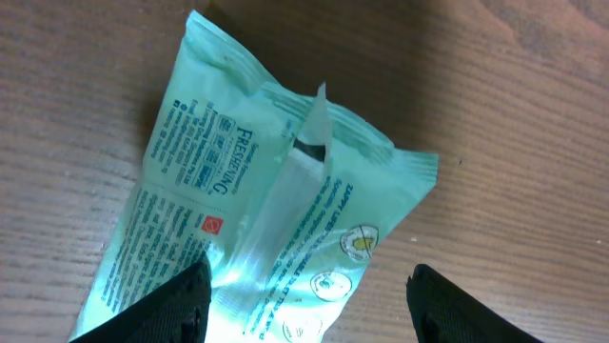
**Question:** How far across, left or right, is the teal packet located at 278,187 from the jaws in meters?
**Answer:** 0.007 metres to the left to line up with the teal packet located at 278,187.

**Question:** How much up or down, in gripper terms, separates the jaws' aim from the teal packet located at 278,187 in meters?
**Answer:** Should be 0.031 metres up.

